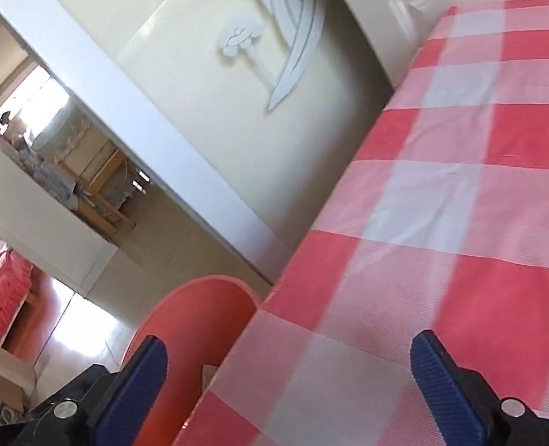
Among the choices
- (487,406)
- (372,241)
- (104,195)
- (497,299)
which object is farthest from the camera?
(104,195)

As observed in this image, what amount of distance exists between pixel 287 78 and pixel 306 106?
5.8 cm

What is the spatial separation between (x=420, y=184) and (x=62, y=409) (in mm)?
188

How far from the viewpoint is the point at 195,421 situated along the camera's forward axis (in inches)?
6.70

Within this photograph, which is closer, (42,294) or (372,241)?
(372,241)

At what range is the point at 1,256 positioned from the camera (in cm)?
321.1

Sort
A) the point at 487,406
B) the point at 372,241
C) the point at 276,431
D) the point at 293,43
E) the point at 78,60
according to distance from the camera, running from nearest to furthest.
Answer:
the point at 487,406, the point at 276,431, the point at 372,241, the point at 78,60, the point at 293,43

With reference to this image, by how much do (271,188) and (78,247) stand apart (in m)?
2.017

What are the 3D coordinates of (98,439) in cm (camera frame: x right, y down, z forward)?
(-4.3, 5.0, 6.2)

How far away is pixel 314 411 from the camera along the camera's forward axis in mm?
135

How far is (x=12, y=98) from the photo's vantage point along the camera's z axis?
368.3 cm

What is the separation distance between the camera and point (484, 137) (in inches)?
6.58

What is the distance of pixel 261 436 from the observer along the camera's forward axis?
0.142 meters

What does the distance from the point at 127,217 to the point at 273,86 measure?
203.8 cm

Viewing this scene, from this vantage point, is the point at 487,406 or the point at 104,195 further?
the point at 104,195

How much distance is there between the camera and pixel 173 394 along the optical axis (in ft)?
1.269

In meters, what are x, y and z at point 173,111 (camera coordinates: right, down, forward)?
(-0.116, -0.129, 0.369)

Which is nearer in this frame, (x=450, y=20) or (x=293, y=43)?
(x=450, y=20)

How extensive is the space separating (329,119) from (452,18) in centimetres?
27.1

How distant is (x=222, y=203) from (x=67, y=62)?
9.17 inches

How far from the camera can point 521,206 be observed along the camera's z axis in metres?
0.130

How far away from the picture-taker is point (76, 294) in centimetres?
221.7

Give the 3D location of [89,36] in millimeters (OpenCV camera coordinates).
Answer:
(-183, -187, 266)
